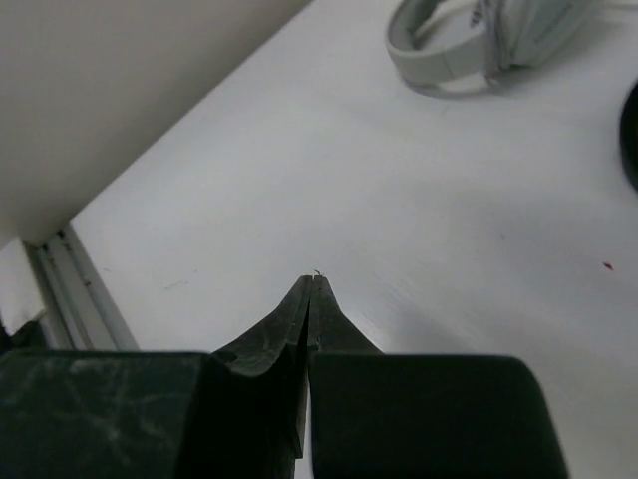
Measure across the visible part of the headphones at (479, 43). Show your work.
True span ≈ 17.0 cm
Edges: (386, 43), (562, 43)
Span in pixels = 562 - 386 = 176 px
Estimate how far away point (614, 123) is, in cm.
31.6
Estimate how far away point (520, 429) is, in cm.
3.0
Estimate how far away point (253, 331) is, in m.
0.091
